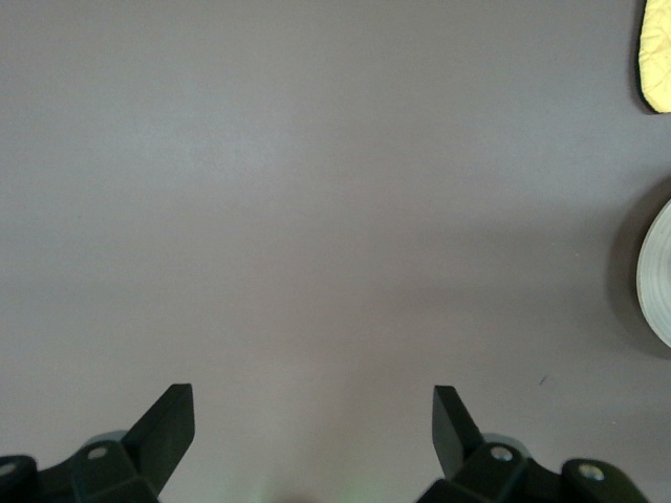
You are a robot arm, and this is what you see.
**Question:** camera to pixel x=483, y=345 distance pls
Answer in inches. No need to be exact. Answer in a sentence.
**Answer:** Looking through the camera, pixel x=483, y=345 is about 25 in away.

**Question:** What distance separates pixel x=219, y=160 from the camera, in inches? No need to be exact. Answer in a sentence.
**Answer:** From the viewpoint of this photo, pixel x=219, y=160 is 23 in away.

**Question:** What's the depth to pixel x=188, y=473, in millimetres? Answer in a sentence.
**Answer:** The distance from the camera to pixel x=188, y=473 is 677 mm.

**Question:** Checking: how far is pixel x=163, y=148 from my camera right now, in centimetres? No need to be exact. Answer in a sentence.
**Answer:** Pixel x=163, y=148 lies at roughly 58 cm from the camera.

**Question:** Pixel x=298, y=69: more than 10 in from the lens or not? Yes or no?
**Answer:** yes

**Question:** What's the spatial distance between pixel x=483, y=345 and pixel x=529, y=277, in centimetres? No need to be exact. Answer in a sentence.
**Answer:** The straight-line distance between pixel x=483, y=345 and pixel x=529, y=277 is 12 cm.

